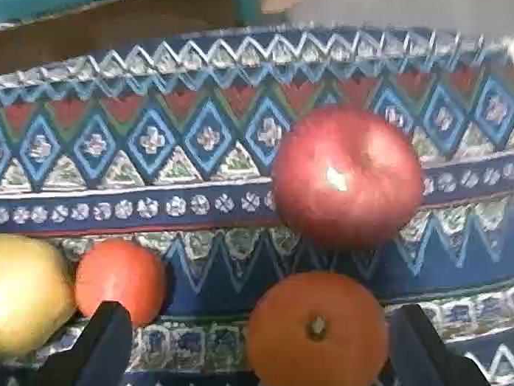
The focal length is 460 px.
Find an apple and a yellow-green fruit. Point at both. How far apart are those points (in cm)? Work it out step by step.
Apple: pixel (349, 188), depth ~ 19.3 cm
Yellow-green fruit: pixel (3, 295), depth ~ 18.6 cm
Offset across the image ~ 16.7 cm
Depth offset = 19.3 - 18.6 = 0.7 cm
Straight-line distance = sqrt(offset across the image**2 + depth offset**2) = sqrt(16.7**2 + 0.7**2) = 16.7 cm
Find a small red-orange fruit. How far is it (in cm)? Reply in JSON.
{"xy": [121, 280], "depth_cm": 20.4}
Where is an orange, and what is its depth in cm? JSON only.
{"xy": [316, 339], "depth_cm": 17.8}
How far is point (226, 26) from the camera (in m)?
0.486
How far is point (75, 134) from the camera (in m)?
0.267
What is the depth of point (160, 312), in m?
0.236
